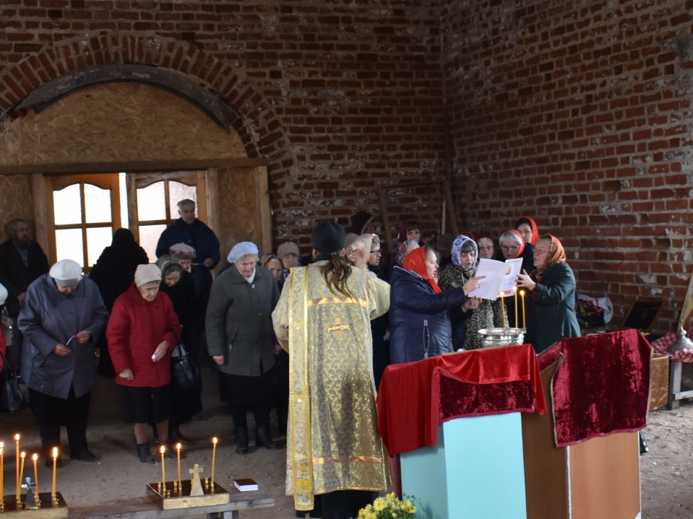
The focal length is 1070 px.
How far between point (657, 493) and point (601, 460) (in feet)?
3.73

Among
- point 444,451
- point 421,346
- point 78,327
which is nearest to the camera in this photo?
point 444,451

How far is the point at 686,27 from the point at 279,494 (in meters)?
5.09

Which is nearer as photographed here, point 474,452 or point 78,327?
point 474,452

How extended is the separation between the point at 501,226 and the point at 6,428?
212 inches

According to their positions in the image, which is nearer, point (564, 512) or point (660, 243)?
point (564, 512)

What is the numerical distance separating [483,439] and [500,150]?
6648 mm

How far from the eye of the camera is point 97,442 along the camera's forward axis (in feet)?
27.1

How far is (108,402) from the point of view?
966 centimetres

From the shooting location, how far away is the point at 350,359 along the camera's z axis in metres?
5.53

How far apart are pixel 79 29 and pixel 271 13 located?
79.5 inches

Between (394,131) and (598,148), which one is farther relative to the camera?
(394,131)

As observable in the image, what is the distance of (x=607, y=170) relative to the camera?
9670 mm

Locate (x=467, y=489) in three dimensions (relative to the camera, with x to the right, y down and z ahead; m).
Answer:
(0.56, 1.07, 4.95)

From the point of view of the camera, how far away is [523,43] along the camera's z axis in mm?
10699

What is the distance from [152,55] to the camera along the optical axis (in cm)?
1105

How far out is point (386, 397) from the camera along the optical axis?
518 cm

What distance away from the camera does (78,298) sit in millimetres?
7235

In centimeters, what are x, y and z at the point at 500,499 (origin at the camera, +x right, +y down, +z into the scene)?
(73, 113, 502)

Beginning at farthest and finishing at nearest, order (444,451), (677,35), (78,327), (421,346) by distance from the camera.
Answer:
(677,35), (78,327), (421,346), (444,451)

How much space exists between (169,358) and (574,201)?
4.45m

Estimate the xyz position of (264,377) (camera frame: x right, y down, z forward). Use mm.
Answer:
(-587, 847, 7657)

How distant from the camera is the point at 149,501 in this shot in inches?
187
